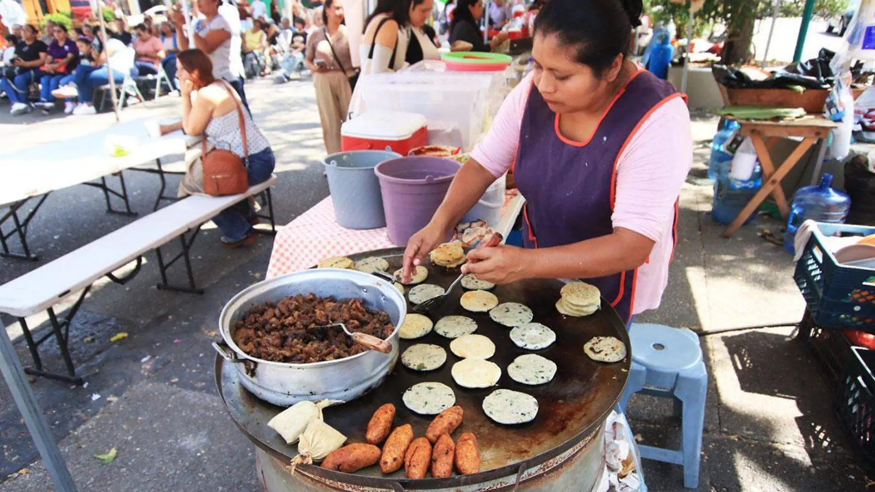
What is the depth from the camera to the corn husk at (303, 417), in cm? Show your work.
Edges: (287, 444), (337, 400)
Physical size across the line of sight ≈ 15.2 cm
Size in the image = √((337 − 287)² + (444 − 400)²) = 67 px
Focal length ≈ 540 px
Depth = focal length × physical size / size in the image = 540 × 15.2 / 67 = 122.5 cm
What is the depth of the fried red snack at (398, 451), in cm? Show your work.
Edges: (405, 424), (386, 473)
Physical size across the line of sight ≈ 12.0 cm
Size in the image = √((405 − 386)² + (473 − 424)²) = 53 px
Depth = focal length × physical size / size in the image = 540 × 12.0 / 53 = 122.3 cm
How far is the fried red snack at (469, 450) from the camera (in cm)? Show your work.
Edges: (467, 432), (467, 474)
Physical size across the line of sight ≈ 9.3 cm
Size in the image = 474 − 432 = 42 px
Depth = focal length × physical size / size in the image = 540 × 9.3 / 42 = 119.6 cm
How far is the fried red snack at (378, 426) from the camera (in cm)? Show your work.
Edges: (388, 403), (374, 444)
Physical size across the line of sight ≈ 10.4 cm
Size in the image = √((388 − 374)² + (444 − 403)²) = 43 px
Depth = focal length × physical size / size in the image = 540 × 10.4 / 43 = 130.6 cm
